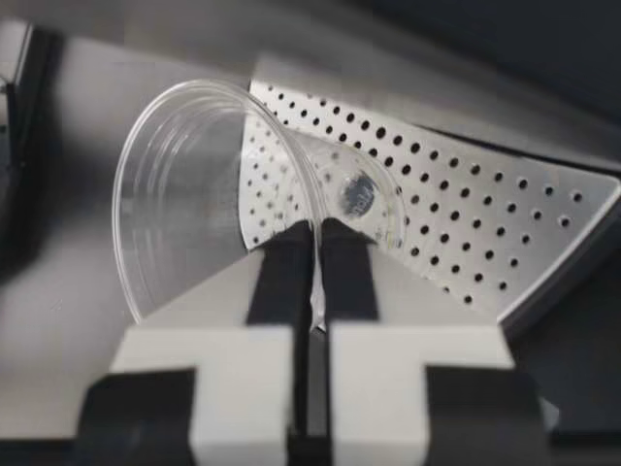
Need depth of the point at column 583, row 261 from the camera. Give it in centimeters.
~19.7 cm
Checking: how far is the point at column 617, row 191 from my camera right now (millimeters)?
~187 mm
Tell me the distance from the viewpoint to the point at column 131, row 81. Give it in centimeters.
~44.2 cm
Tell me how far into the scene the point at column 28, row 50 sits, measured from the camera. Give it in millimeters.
~539 mm
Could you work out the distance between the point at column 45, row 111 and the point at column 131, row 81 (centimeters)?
~13.6 cm
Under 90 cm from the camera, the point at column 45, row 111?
yes
